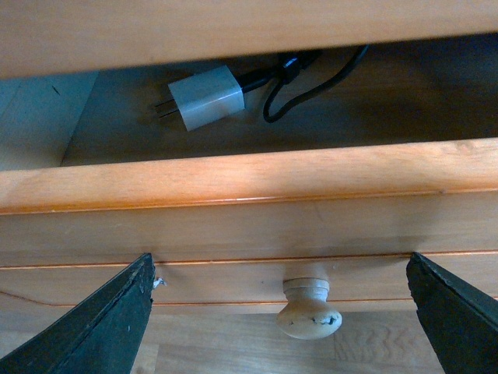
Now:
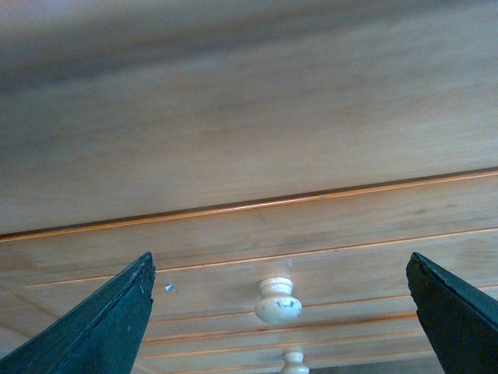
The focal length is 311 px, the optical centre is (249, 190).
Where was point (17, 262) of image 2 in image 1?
out of view
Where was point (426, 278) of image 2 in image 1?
on the gripper
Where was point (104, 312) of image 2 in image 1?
on the gripper
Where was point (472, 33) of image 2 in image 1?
out of view
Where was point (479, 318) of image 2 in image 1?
on the gripper
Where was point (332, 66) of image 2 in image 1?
out of view
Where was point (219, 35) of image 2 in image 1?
out of view
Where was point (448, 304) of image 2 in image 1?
on the gripper
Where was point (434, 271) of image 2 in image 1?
on the gripper
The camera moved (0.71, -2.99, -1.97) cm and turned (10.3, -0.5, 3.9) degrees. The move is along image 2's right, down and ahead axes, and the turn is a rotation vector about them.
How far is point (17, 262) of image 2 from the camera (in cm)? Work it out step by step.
Match in image 1: out of view, so can't triangulate
Depth: about 14.2 cm
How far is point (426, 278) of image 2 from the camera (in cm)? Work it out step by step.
Match in image 1: it moves with the camera, so can't triangulate
Depth: about 8.9 cm
